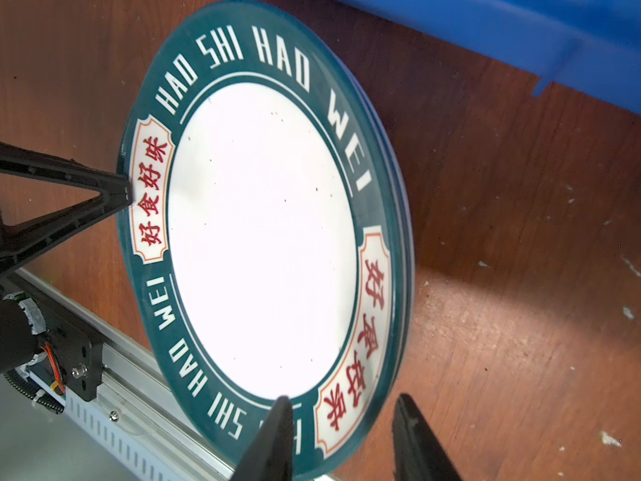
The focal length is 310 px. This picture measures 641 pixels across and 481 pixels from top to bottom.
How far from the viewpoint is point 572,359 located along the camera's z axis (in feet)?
0.428

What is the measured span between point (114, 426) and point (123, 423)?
0.015 m

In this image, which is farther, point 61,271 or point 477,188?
point 61,271

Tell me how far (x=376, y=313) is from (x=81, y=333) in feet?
1.034

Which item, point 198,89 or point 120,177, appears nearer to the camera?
point 198,89

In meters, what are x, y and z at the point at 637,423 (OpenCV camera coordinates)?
(0.134, 0.072, 0.123)

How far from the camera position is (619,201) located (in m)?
0.114

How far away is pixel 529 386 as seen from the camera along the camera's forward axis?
141mm

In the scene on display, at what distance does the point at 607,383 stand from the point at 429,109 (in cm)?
13.6

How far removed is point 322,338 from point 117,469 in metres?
0.325

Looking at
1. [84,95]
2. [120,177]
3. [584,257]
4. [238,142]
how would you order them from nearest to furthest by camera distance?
[584,257]
[238,142]
[120,177]
[84,95]

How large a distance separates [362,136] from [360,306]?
54 millimetres

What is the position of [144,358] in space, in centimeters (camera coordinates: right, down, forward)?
(-14.9, 9.4, 28.2)

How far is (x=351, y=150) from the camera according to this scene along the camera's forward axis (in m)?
0.098

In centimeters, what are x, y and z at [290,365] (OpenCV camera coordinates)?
(-1.4, 5.7, 15.5)

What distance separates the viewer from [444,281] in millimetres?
150

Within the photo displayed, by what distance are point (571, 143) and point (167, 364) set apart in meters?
0.241

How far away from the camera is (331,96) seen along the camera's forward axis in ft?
0.334

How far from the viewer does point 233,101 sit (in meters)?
0.153

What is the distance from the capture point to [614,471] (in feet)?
0.428

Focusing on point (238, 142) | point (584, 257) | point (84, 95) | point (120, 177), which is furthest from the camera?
point (84, 95)

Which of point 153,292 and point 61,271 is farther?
point 61,271

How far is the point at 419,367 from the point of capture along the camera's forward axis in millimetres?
165
